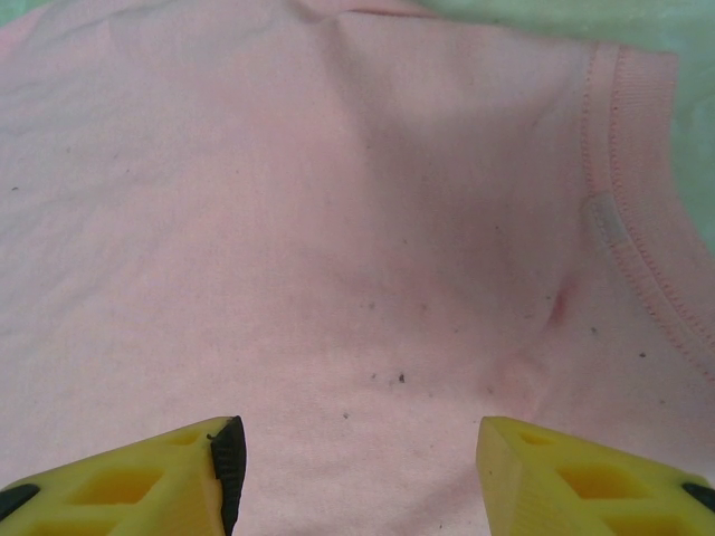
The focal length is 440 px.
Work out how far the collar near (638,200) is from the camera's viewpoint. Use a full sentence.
The depth of the collar near (638,200) is 14.2 centimeters.

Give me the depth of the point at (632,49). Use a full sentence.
The point at (632,49) has a depth from the camera of 15.1 centimeters.

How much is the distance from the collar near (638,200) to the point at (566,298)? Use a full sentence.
The Euclidean distance from the collar near (638,200) to the point at (566,298) measures 3.9 centimeters.

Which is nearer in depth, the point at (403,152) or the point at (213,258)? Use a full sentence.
From the camera's viewpoint, the closer of the point at (403,152) and the point at (213,258) is the point at (403,152).

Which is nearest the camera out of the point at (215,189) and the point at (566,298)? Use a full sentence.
Of the point at (215,189) and the point at (566,298), the one in front from the camera's view is the point at (566,298).

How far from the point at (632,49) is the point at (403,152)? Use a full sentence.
Between the point at (403,152) and the point at (632,49), the distance is 8.6 centimeters.

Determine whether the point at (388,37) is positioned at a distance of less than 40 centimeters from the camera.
yes

